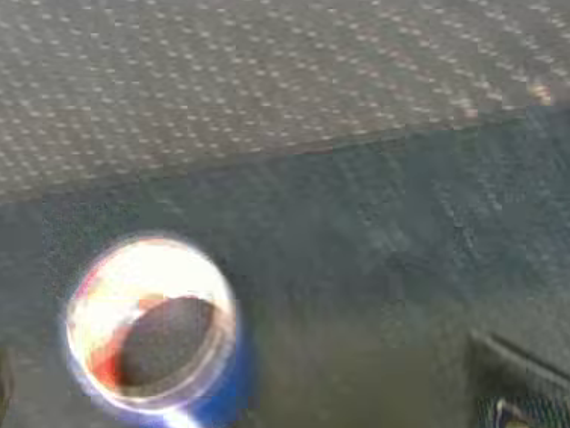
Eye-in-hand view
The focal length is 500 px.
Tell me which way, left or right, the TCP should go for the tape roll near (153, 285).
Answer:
left
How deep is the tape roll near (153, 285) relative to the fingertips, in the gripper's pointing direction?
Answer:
about 0.167 m
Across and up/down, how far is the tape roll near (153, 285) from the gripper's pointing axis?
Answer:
0.053 m to the left, then 0.123 m down
